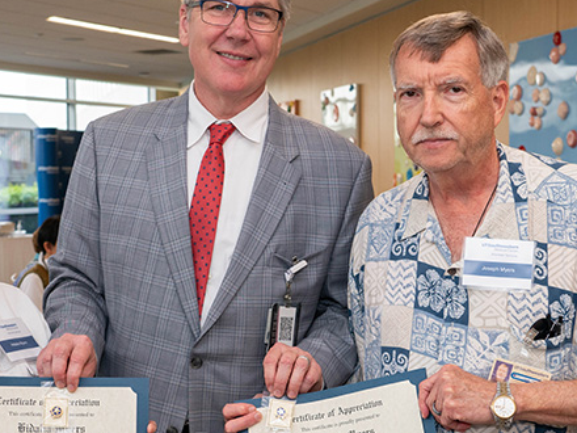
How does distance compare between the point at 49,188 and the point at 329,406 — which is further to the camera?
the point at 49,188

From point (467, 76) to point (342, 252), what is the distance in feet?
1.91

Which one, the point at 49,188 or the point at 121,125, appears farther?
the point at 49,188

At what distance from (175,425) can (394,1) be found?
27.1 ft

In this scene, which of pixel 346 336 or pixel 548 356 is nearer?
pixel 548 356

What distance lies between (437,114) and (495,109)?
0.17 metres

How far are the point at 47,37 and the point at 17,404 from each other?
38.3 ft

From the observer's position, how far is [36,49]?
1327cm

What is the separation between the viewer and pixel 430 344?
159 cm

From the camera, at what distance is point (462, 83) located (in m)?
1.59

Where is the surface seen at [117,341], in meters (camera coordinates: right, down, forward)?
(-0.44, 0.32, 1.86)

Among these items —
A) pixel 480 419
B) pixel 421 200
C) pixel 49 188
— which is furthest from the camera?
pixel 49 188

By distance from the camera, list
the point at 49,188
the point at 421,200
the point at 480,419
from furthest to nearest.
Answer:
the point at 49,188 > the point at 421,200 > the point at 480,419

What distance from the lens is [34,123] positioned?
16175mm

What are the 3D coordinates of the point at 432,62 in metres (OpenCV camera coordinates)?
(0.31, -0.33, 1.60)

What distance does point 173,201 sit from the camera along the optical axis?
1840mm

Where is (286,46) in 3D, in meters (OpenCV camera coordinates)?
(-0.04, -2.92, 12.64)

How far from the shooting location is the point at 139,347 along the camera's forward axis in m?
1.81

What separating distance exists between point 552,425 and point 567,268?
1.06ft

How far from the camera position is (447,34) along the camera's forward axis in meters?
1.58

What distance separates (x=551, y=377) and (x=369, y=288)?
438mm

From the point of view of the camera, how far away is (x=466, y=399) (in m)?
1.43

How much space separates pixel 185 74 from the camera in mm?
16503
